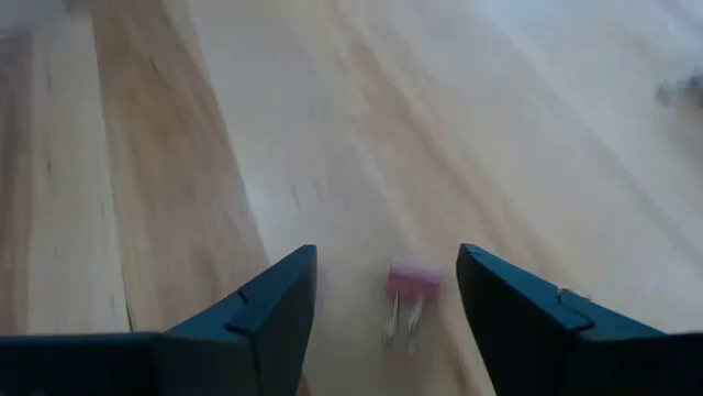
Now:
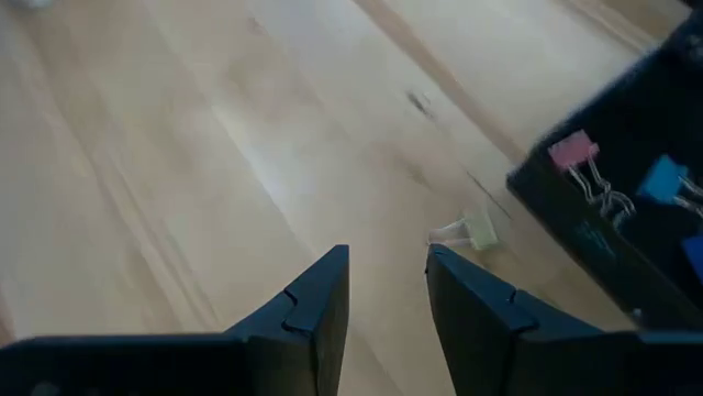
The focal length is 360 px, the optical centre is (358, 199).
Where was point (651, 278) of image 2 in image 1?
out of view
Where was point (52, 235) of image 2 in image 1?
[264, 19]
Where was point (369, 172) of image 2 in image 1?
[594, 42]
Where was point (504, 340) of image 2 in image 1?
on the gripper
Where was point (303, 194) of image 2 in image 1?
[534, 43]
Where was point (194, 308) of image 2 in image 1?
[422, 98]
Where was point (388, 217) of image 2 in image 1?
[615, 73]
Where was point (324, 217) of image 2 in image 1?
[555, 61]
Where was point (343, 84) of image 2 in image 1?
out of view
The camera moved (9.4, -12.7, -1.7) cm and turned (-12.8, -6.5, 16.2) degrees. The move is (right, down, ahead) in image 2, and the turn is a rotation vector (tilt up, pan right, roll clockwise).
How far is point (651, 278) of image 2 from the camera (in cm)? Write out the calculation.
Same point in image 1: out of view, so can't triangulate
Depth ≈ 10.7 cm
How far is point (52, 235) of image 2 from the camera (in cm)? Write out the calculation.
Same point in image 1: (264, 19)
Lens distortion: small
Without the rotation = (264, 19) rotated by (12.8, 6.5, -16.2) degrees = (233, -53)
Shift in y = -53 - 235 = -288 px
Pixels from centre = -53 - 199 = -252 px
Depth = (focal length * move down - pixels from centre * move ahead) / shift = (360 * (-12.7) - (-252) * (-1.7)) / (-288) = (-4572 - 428.4) / (-288) = -5000.4 / (-288) = 17.4 cm
